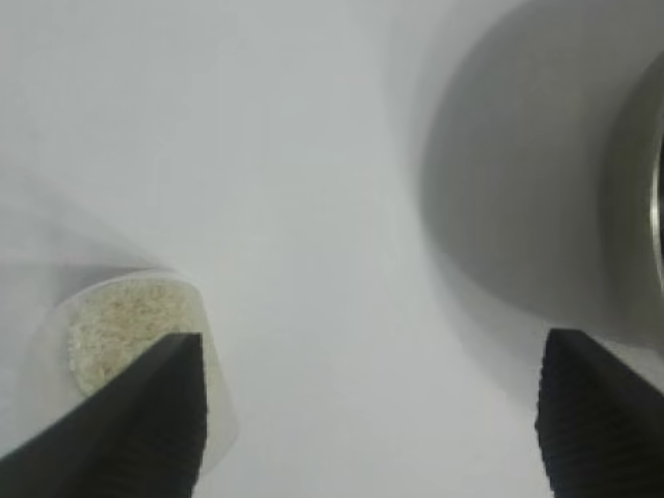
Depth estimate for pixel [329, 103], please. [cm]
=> 32.1 centimetres
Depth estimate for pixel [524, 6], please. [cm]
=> 33.4 centimetres
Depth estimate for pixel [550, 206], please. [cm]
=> 34.2 centimetres
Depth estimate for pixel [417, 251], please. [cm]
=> 32.4 centimetres
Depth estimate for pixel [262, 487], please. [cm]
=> 32.6 centimetres
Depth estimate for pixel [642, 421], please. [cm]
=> 8.8 centimetres
